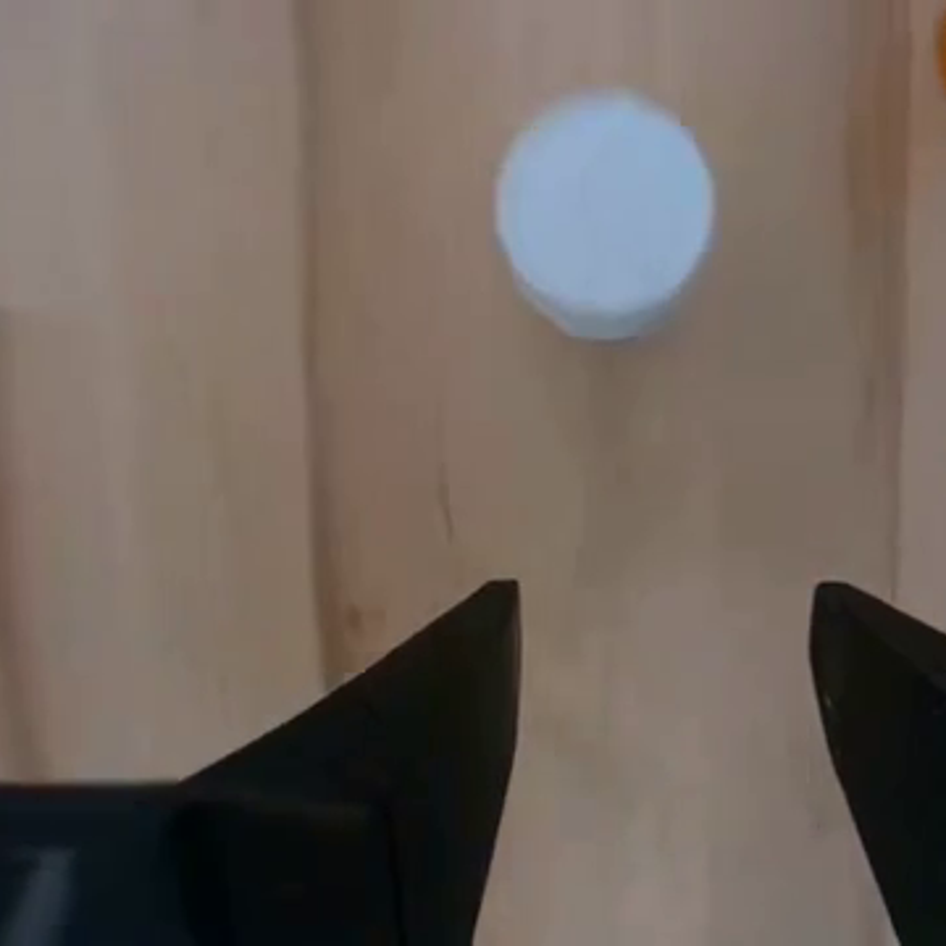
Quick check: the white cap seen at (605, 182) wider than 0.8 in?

yes

